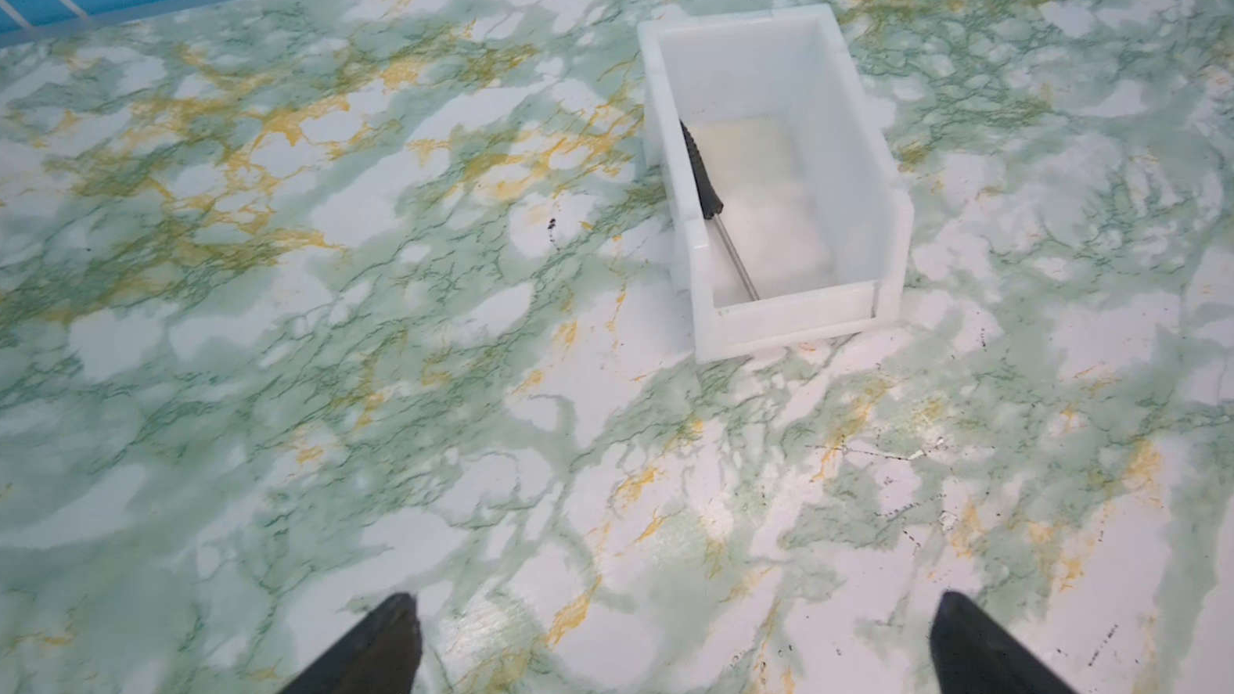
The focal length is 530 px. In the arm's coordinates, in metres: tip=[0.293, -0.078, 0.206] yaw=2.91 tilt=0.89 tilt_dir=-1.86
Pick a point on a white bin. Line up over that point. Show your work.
White bin: pixel (757, 76)
Where the gripper would land: (632, 595)
Error right in the image ≈ 0.076 m
Error up in the image ≈ 0.291 m
Image right, in the arm's axes = (cos(yaw), sin(yaw)) = (cos(2.91), sin(2.91)) = (-0.973, 0.230)
Image up, in the arm's axes = (-sin(yaw), cos(yaw)) = (-0.230, -0.973)
Move = error right × image right + error up × image up = 0.076 × (-0.973, 0.230) + 0.291 × (-0.230, -0.973) = (-0.141, -0.266) m
Goal = tip + move = (0.293, -0.078) + (-0.141, -0.266) = (0.152, -0.344) m
Length of the move = √((-0.141)² + (-0.266)²) = 0.301 m
Already lined up (within 0.02 m)? 0.301 ≥ 0.02, so no
